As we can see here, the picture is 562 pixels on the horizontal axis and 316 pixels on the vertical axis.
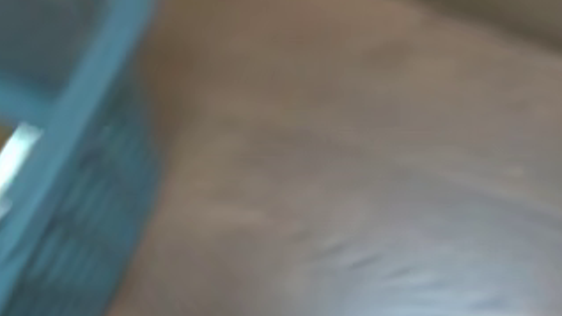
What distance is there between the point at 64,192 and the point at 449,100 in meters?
0.403

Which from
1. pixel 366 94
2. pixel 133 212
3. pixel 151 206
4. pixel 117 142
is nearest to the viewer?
pixel 117 142

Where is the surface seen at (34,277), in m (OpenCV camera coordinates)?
(-0.122, 0.059, 0.282)

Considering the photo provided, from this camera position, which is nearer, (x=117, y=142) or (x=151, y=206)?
(x=117, y=142)

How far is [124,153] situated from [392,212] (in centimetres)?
24.9

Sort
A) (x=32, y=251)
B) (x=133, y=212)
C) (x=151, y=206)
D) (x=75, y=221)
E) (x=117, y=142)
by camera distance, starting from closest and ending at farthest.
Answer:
(x=32, y=251) < (x=75, y=221) < (x=117, y=142) < (x=133, y=212) < (x=151, y=206)

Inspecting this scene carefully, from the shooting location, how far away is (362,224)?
0.505 meters

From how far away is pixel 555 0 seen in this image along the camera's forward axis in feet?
1.728

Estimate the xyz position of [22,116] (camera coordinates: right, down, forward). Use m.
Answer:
(-0.219, -0.034, 0.498)

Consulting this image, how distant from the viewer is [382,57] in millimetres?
561

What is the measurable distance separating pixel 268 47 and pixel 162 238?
0.208m

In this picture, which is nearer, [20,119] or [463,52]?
[20,119]

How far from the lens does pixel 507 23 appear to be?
1.878 ft

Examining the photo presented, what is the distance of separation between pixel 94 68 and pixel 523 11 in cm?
45.5

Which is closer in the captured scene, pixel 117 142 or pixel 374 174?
pixel 117 142

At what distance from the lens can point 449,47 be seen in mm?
565

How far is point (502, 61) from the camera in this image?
0.559 meters

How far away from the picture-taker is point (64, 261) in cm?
31.6

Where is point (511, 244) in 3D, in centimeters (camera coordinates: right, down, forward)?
(20.4, 7.6, 49.8)

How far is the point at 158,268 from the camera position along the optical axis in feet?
1.614

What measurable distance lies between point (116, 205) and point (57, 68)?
0.118 m

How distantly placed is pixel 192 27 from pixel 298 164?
0.171m

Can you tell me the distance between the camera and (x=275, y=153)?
528mm
